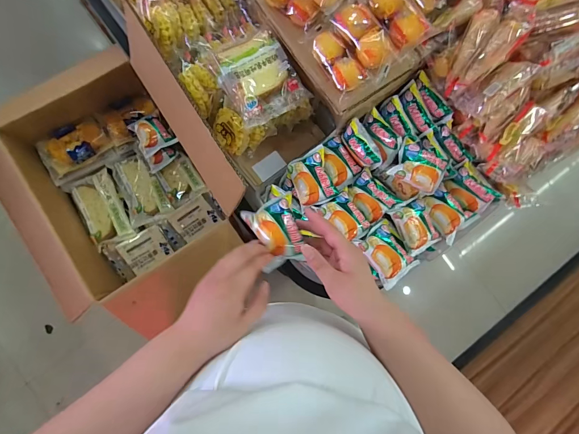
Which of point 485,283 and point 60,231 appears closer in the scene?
point 60,231

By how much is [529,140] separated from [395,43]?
28.8 centimetres

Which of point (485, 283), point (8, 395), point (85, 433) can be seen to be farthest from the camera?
point (485, 283)

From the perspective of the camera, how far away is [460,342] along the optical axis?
1.68 meters

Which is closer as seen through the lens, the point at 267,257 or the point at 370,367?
the point at 370,367

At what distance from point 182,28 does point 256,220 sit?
1.422 feet

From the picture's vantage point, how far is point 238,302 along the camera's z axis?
1.252 ft

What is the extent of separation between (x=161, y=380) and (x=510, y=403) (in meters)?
1.16

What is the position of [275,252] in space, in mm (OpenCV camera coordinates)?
(-19, 48, 439)

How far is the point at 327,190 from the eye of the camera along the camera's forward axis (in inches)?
22.50

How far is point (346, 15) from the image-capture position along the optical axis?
0.50 m

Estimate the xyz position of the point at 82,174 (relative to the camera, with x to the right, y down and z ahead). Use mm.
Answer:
(-479, -98, 755)

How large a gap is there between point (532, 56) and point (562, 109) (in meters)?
0.13

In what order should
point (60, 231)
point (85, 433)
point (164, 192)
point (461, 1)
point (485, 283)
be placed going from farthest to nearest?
point (485, 283), point (164, 192), point (60, 231), point (461, 1), point (85, 433)

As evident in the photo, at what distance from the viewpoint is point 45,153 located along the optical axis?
72.8 cm

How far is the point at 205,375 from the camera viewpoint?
1.187 ft

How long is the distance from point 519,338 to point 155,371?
137.2cm

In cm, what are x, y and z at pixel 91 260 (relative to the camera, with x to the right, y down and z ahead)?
(-42.9, 9.5, 70.6)

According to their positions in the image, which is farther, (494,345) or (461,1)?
(494,345)

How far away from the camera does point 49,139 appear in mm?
723

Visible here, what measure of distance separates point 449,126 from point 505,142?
0.308 ft

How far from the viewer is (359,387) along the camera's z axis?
346mm

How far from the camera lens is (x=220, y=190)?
661 millimetres
